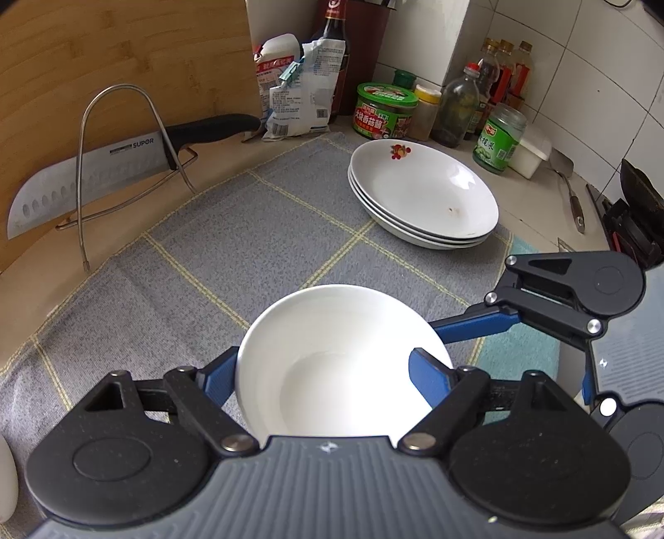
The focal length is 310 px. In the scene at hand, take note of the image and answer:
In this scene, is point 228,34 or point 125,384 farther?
point 228,34

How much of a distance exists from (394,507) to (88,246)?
0.336 m

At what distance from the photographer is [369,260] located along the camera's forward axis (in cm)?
29.7

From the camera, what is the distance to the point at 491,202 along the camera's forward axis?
12.92 inches

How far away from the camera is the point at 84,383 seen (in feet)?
0.555

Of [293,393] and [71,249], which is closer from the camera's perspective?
[293,393]

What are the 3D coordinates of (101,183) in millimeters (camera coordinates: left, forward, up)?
(203, 214, 85)

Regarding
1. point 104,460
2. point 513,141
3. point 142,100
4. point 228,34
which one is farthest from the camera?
point 513,141

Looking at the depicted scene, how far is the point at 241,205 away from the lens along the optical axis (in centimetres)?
31.5

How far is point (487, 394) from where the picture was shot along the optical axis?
8.6 cm

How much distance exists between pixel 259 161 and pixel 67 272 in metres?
0.268

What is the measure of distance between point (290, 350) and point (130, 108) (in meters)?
0.259

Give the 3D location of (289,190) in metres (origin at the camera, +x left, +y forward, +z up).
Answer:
(0.046, 0.344, 0.100)

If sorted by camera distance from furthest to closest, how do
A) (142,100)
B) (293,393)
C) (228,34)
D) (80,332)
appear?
1. (228,34)
2. (142,100)
3. (80,332)
4. (293,393)

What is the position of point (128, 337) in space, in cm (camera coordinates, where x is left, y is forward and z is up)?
(15.6, 20.2, -4.6)

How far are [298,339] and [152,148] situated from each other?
0.230 m

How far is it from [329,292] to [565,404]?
0.425 feet

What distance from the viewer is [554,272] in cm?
13.8

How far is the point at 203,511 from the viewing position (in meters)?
0.037

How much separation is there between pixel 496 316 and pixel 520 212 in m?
0.386

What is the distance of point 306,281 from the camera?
0.268m

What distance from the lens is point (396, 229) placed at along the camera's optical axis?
0.283 metres

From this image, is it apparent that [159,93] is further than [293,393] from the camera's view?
Yes
